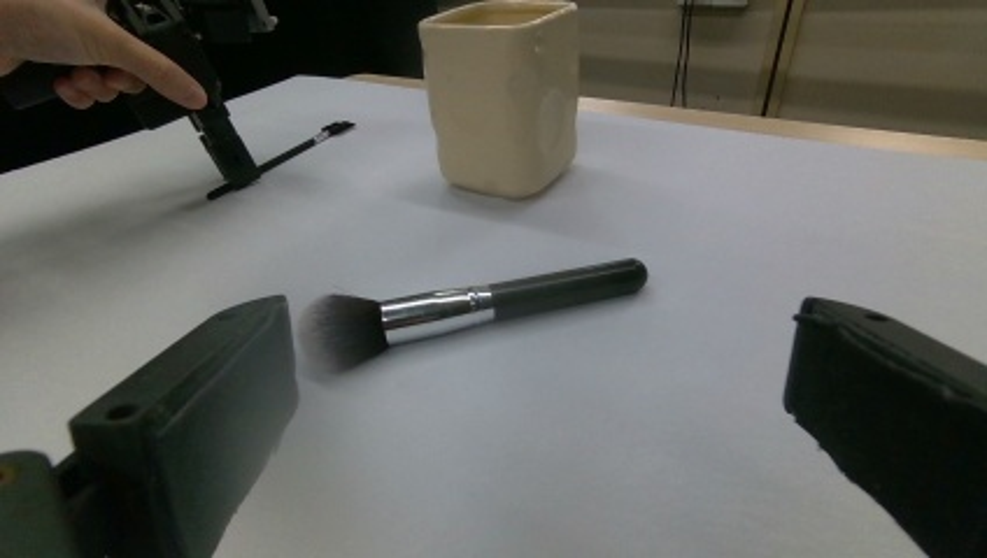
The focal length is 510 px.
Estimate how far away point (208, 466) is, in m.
0.06
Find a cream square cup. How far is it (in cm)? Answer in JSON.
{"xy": [499, 45], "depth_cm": 27.6}
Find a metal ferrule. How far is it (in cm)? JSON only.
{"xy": [427, 315], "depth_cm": 22.9}
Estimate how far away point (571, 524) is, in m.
0.16
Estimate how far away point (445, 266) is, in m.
0.28
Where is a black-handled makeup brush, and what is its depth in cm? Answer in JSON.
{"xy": [350, 326], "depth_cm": 22.1}
